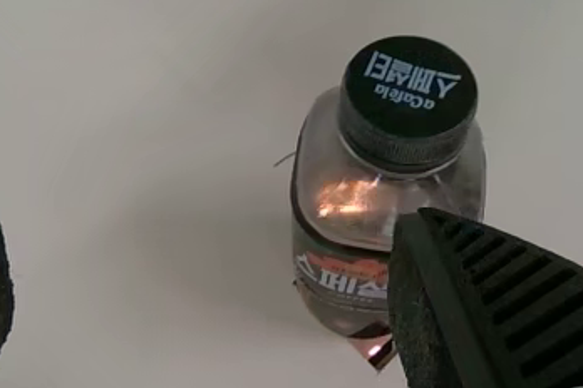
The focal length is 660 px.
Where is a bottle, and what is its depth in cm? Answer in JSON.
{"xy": [389, 139], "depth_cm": 18.4}
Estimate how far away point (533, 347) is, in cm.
8.3
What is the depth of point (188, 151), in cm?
37.8
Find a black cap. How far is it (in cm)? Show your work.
Location: (407, 92)
Endpoints: (387, 170), (425, 39)
Span in the image = sqrt((425 - 387)^2 + (170 - 39)^2) = 136 px
Actual span ≈ 4.1 cm
Depth = focal length * actual span / span in the image = 660 * 4.1 / 136 = 19.9 cm
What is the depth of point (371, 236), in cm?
21.4
